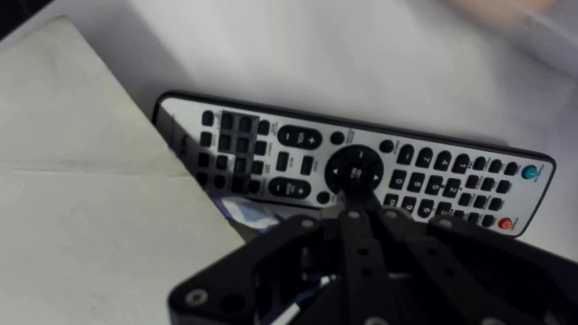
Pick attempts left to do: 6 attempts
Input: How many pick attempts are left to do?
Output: There are 6 pick attempts left to do.
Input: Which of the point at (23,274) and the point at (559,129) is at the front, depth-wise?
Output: point at (23,274)
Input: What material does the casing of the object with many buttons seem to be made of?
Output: It seems to be made of hard plastic.
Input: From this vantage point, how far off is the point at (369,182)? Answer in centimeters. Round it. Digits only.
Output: 17
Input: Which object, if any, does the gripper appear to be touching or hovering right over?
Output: The remote control
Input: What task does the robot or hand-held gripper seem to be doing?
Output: Reaching for a remote control
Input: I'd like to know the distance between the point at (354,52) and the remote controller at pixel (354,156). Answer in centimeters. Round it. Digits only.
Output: 5
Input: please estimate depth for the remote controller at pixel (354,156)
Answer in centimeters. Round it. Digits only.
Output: 17
